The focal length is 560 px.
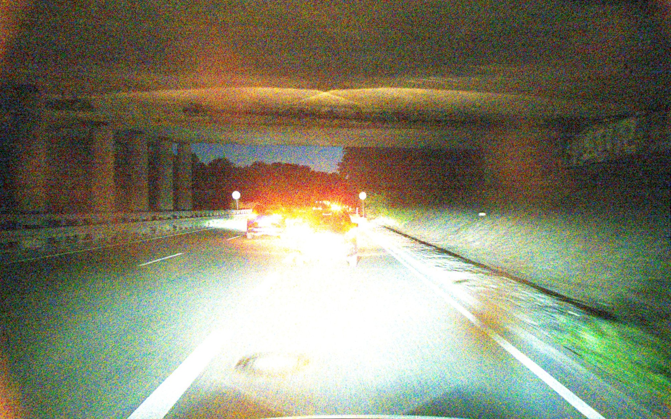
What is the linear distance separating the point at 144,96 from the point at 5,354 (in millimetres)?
17512

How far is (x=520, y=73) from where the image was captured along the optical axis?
17.3 metres

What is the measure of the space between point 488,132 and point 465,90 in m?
11.6

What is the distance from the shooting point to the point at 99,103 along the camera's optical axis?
2498 centimetres

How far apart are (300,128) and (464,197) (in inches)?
763

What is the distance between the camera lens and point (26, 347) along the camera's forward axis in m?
6.07

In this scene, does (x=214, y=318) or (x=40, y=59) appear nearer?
(x=214, y=318)

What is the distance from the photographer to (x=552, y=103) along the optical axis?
78.4ft

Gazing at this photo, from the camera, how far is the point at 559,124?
3268cm

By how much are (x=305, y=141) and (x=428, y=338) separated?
32.5 meters

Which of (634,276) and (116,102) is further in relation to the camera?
(116,102)

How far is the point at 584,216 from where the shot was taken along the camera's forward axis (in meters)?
18.4

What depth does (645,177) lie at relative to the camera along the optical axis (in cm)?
1854

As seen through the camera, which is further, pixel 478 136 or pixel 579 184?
pixel 478 136

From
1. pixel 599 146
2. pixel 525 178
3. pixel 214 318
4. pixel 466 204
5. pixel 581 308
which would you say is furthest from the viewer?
pixel 466 204

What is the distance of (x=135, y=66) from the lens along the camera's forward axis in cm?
1612

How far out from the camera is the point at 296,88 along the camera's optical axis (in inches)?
792

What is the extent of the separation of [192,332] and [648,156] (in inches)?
935

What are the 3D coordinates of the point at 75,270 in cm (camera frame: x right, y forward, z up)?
(-635, 1348, -148)

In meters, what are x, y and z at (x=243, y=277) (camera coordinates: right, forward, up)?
(-2.16, 12.49, -1.52)

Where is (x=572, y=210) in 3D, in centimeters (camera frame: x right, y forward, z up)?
(820, 1997, -15)

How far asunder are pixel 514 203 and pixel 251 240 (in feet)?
42.5

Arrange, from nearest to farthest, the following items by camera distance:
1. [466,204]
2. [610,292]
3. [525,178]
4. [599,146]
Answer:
[610,292] → [599,146] → [525,178] → [466,204]
